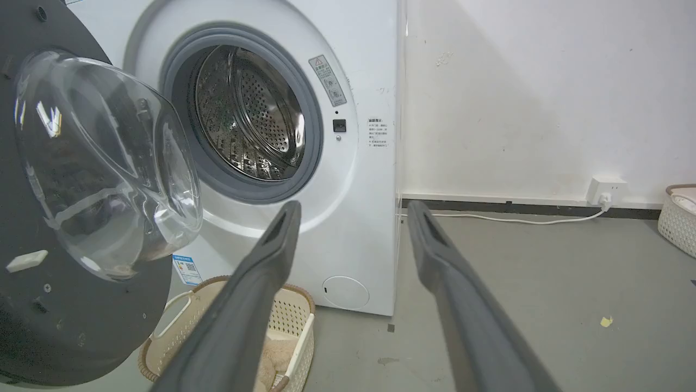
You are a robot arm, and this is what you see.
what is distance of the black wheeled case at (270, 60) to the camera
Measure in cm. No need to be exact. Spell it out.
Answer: no black wheeled case in view
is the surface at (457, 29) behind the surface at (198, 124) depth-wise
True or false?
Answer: true
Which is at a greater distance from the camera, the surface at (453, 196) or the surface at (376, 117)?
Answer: the surface at (453, 196)
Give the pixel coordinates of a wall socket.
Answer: (604, 187)
